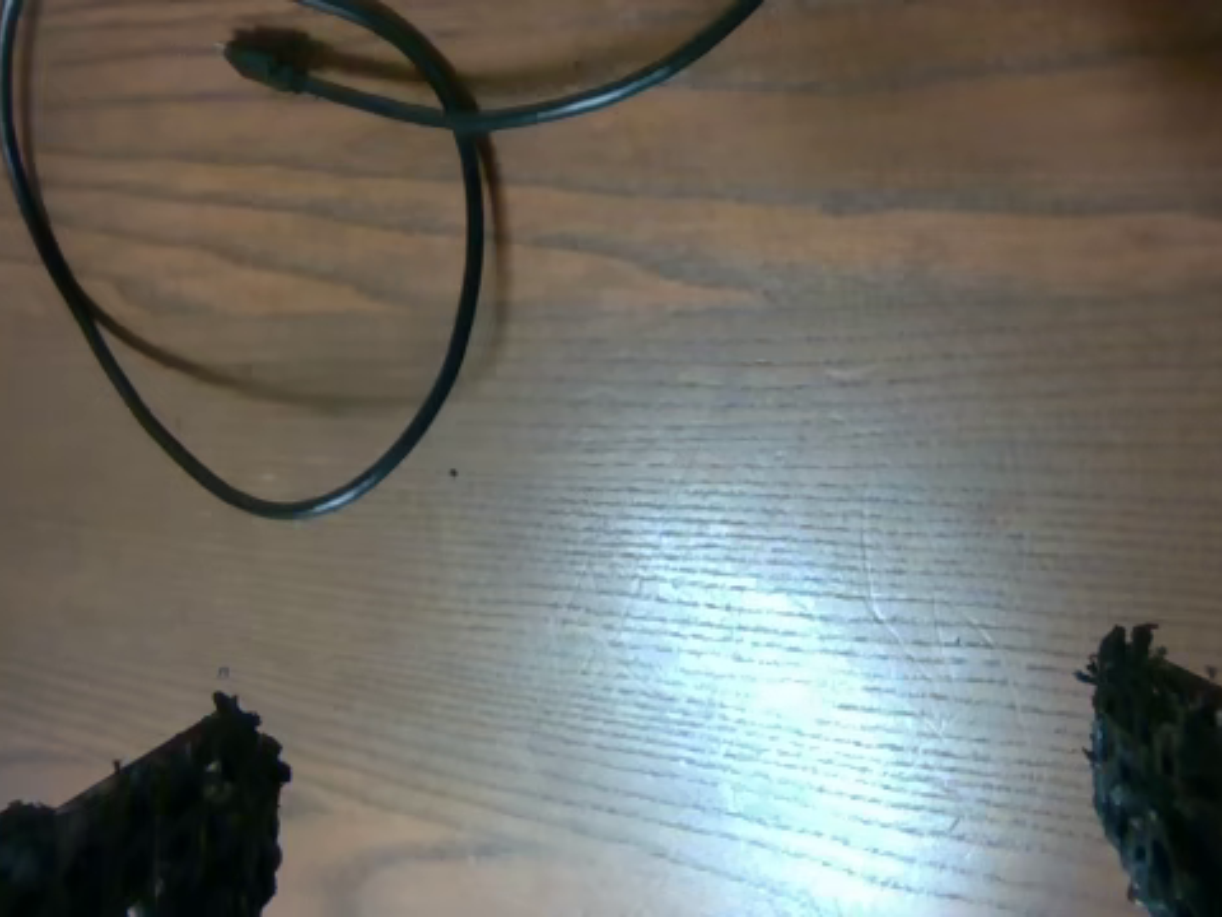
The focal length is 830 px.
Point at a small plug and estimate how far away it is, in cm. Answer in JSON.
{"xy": [266, 52], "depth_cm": 22.1}
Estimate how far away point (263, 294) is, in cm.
24.6
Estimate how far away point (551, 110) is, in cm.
20.0
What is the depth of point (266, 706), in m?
0.297
